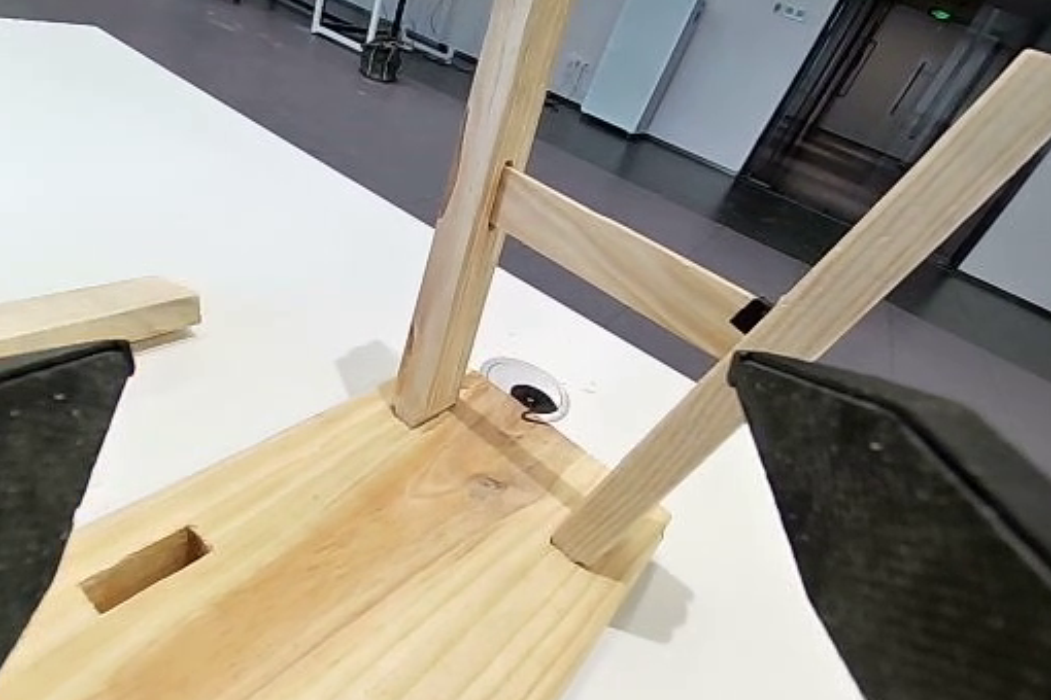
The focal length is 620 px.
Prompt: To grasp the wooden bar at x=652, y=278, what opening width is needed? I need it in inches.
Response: 1.0 inches

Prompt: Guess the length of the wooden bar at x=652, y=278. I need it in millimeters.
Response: 104 millimeters

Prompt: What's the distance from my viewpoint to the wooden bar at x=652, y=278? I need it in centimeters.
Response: 23.2 centimeters

